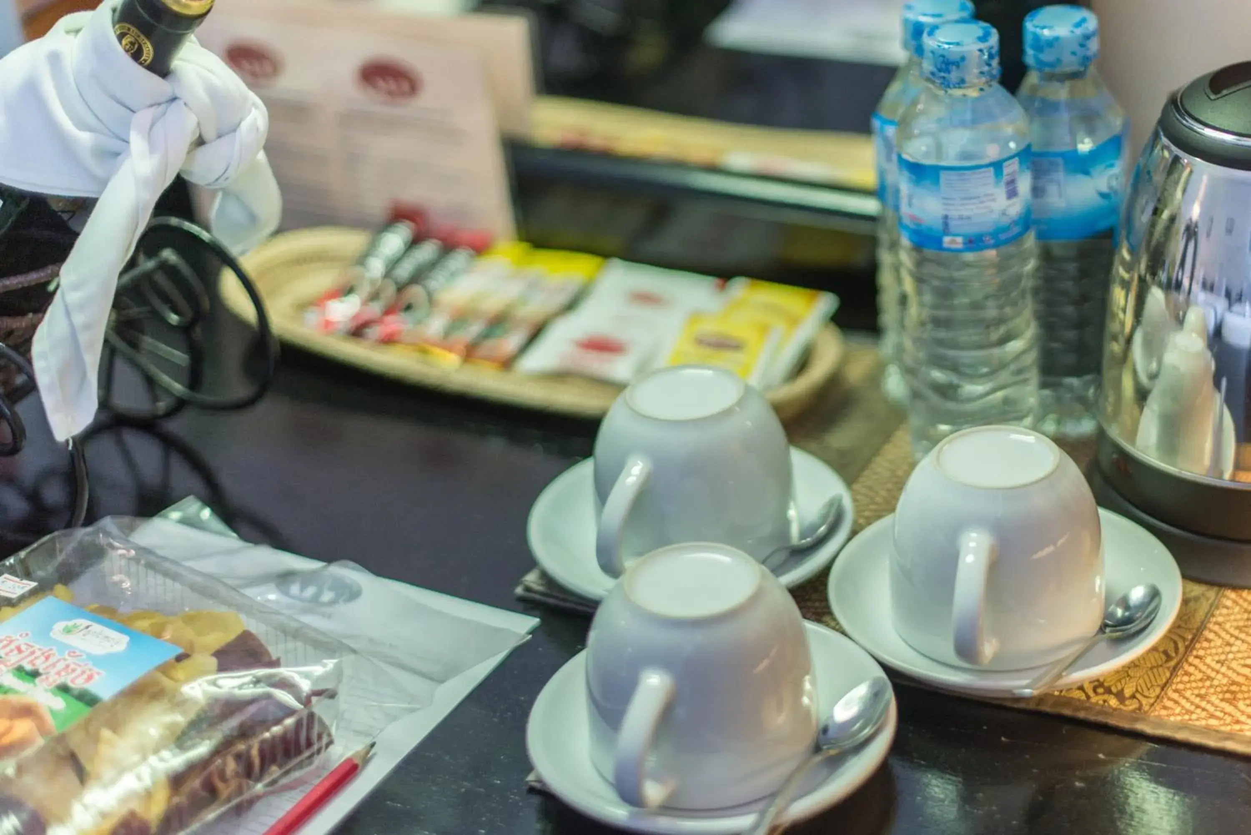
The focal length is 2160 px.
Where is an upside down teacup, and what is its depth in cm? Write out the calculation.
Location: (996, 554)
Edges: (993, 669), (1001, 426)
Span in pixels = √((1001 - 993)² + (669 - 426)²) = 243 px
True span ≈ 9.8 cm
Distance from the camera = focal length × true span / span in pixels = 2160 × 9.8 / 243 = 87.1 cm
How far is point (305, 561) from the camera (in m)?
1.011
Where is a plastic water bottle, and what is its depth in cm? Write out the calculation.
Location: (967, 243)
Edges: (960, 25), (967, 427)
Span in pixels = √((967 - 960)² + (427 - 25)²) = 402 px
True span ≈ 19.0 cm
Distance from the camera = focal length × true span / span in pixels = 2160 × 19.0 / 402 = 102.1 cm
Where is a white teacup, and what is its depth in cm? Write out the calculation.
Location: (699, 681)
Edges: (697, 809), (699, 544)
Span in pixels = √((699 - 697)² + (809 - 544)²) = 265 px
True span ≈ 10.0 cm
Distance from the camera = focal length × true span / span in pixels = 2160 × 10.0 / 265 = 81.5 cm
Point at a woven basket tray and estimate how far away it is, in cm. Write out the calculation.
Location: (577, 397)
Edges: (222, 287), (802, 407)
Span in pixels = √((802 - 222)² + (407 - 287)²) = 592 px
True span ≈ 31.5 cm
Distance from the camera = focal length × true span / span in pixels = 2160 × 31.5 / 592 = 114.9 cm
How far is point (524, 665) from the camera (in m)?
0.941
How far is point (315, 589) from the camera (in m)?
0.980
